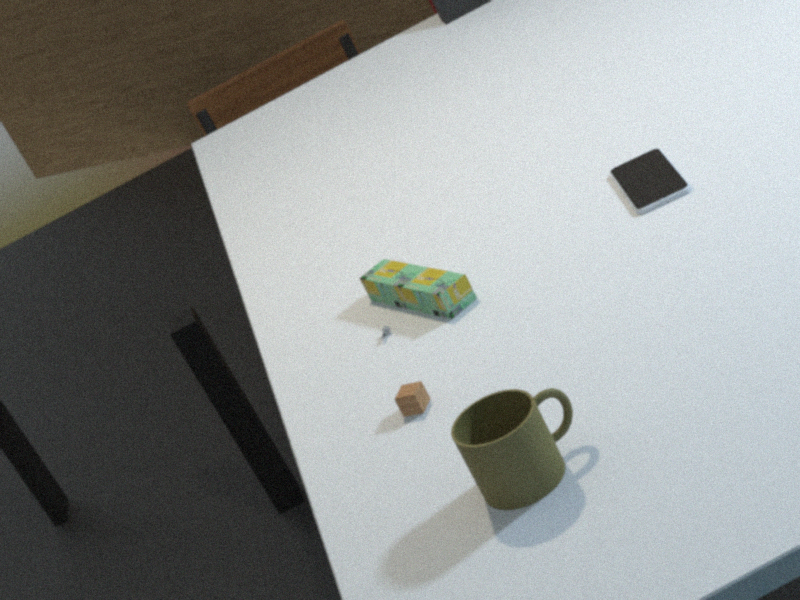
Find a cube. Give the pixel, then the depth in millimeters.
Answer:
(412,399), 1710 millimeters

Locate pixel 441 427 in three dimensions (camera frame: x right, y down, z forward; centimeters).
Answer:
(4.7, 14.4, 167.5)

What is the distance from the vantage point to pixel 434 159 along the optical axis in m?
2.376

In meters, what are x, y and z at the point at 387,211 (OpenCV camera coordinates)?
(-0.019, -0.136, 2.279)

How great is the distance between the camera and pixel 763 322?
156.8 centimetres

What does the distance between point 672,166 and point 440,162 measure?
0.496 metres

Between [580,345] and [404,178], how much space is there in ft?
2.433

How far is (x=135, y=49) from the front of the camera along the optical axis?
19.919 ft

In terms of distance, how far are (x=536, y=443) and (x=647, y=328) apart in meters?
0.269

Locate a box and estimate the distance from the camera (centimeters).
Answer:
[418, 288], 190.9 centimeters

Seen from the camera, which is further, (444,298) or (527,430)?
(444,298)

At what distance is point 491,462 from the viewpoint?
1455 mm

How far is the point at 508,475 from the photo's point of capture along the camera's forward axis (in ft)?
4.789

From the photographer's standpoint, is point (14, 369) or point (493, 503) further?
point (14, 369)

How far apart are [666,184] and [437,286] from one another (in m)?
0.326

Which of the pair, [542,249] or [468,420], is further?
[542,249]

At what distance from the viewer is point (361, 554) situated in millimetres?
1533

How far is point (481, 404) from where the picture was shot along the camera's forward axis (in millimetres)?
1522

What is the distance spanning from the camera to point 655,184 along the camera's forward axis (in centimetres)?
193.4
